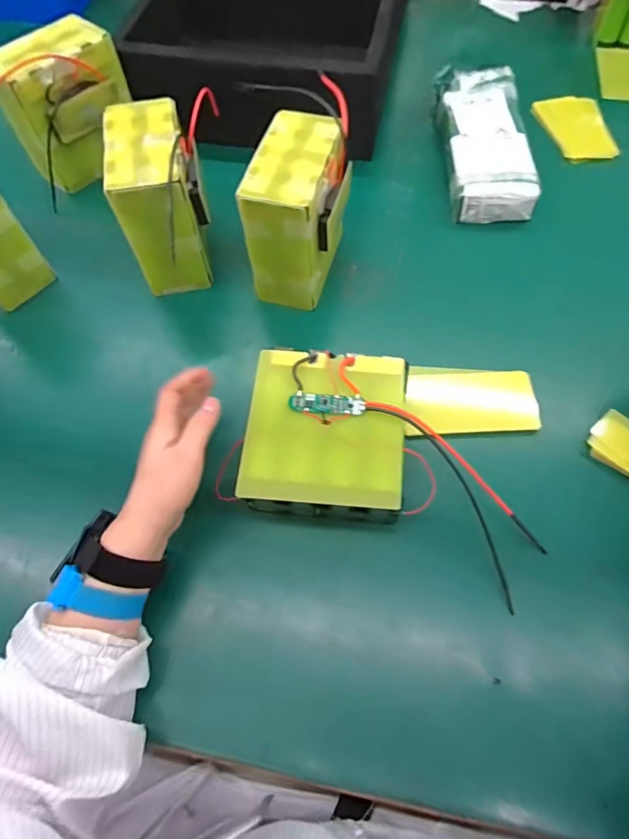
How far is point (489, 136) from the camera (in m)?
0.657
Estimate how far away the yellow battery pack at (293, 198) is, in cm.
54.8
